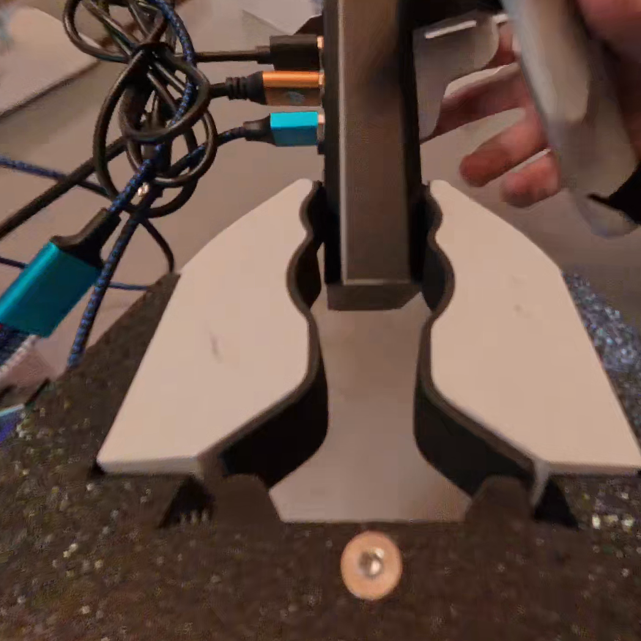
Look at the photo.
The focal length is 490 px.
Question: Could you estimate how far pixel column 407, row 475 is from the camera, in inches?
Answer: 9.3

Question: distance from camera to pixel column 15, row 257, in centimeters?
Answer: 34.3

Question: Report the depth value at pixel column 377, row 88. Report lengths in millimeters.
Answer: 112

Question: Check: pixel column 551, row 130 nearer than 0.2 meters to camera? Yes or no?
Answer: yes

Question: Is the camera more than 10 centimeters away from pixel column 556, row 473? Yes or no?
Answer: no

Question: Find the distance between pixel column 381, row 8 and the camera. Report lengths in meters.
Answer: 0.113

